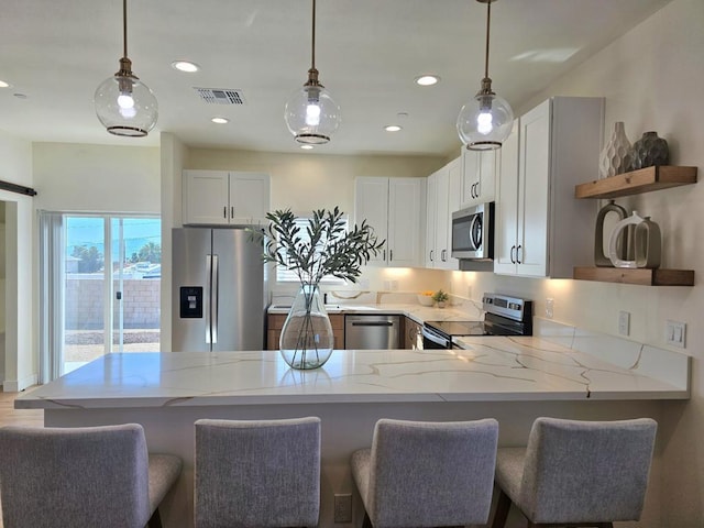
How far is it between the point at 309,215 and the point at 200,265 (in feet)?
4.58

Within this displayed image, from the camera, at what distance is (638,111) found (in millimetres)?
2131

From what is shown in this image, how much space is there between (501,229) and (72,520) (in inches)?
103

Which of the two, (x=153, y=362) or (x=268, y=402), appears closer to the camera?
(x=268, y=402)

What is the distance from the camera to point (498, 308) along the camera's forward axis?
11.1 ft

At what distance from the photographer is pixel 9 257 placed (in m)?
4.59

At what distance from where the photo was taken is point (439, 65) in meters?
2.63

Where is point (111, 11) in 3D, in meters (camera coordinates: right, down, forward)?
(-1.12, -1.18, 2.07)

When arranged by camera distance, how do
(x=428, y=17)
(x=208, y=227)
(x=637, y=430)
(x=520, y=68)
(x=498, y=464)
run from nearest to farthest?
1. (x=637, y=430)
2. (x=498, y=464)
3. (x=428, y=17)
4. (x=520, y=68)
5. (x=208, y=227)

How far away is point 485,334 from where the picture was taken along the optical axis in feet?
10.5

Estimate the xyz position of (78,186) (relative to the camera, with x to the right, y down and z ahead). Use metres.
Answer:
(-2.98, -0.85, 4.84)

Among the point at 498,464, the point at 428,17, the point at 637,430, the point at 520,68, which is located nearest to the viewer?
the point at 637,430

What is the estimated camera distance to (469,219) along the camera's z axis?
11.0 feet

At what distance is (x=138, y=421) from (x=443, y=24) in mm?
2271

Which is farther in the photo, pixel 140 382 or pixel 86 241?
pixel 86 241

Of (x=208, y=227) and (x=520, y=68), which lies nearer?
(x=520, y=68)

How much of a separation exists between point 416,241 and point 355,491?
325 cm

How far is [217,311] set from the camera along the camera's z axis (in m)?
4.15

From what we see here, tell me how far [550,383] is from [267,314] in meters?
3.03

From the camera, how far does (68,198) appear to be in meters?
4.84

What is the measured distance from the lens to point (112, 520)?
138cm

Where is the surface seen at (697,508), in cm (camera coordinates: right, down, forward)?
(138, 98, 178)

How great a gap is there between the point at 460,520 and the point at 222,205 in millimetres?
3798
